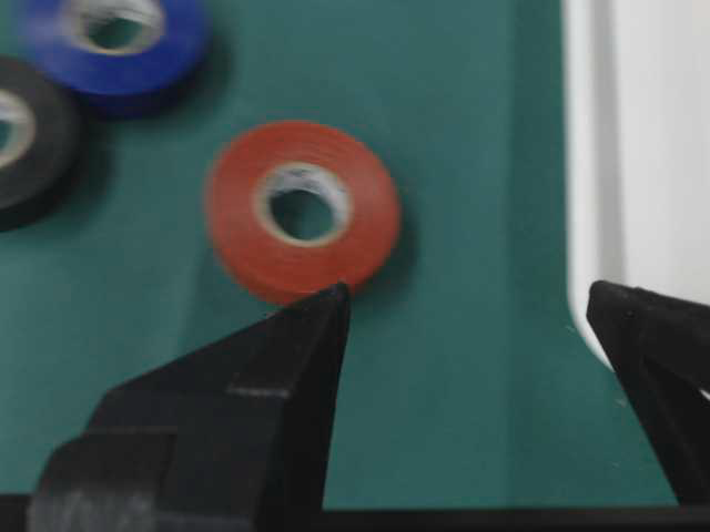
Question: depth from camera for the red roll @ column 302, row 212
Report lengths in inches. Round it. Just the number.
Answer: 12

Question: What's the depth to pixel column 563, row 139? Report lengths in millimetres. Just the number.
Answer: 331

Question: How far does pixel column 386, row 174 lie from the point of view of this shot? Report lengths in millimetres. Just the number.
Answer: 290

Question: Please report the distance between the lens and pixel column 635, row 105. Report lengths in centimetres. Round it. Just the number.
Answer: 34

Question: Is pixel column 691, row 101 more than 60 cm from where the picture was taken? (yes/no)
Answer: no

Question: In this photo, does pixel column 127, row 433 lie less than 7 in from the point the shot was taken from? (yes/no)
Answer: yes

